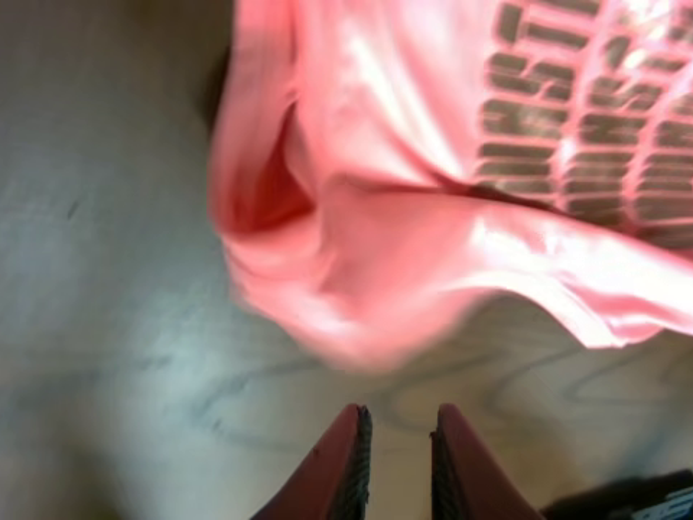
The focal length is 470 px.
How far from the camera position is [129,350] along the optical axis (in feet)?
0.75

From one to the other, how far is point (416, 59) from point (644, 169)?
192 mm

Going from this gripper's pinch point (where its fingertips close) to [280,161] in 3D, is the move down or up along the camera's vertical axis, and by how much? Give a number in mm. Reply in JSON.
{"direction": "up", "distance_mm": 79}

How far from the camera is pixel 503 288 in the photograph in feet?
0.95

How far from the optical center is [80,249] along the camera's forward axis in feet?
0.67

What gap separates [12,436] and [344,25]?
236mm

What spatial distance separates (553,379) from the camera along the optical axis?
14.63 inches

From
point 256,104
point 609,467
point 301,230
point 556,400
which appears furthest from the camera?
point 609,467

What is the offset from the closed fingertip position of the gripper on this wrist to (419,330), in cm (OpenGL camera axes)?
(3.7, -1.0, -19.7)

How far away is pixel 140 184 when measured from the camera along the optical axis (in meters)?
0.20

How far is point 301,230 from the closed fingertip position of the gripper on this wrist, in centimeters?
14.4

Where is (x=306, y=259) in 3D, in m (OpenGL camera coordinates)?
(-0.019, 0.000, -0.234)

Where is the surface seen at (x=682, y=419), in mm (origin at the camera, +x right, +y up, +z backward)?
(396, -189, -511)

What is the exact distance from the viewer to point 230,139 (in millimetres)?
204

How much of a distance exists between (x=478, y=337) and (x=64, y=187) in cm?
24.8

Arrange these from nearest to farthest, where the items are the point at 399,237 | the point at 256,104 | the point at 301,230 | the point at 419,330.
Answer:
the point at 256,104, the point at 301,230, the point at 399,237, the point at 419,330

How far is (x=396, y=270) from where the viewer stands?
0.824 feet

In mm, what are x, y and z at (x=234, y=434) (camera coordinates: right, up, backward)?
(-63, -99, -274)

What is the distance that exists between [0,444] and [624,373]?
456mm

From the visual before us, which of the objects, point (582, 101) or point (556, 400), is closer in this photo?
point (582, 101)

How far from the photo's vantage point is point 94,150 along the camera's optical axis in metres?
0.19

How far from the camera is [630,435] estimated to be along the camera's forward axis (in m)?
0.47

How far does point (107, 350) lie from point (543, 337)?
0.934 ft

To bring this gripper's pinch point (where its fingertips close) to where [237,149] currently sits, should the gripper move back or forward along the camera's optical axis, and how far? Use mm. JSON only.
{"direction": "forward", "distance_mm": 113}

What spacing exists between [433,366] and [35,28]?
26.3 centimetres

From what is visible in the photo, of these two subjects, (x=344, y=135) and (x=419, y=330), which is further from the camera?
(x=419, y=330)
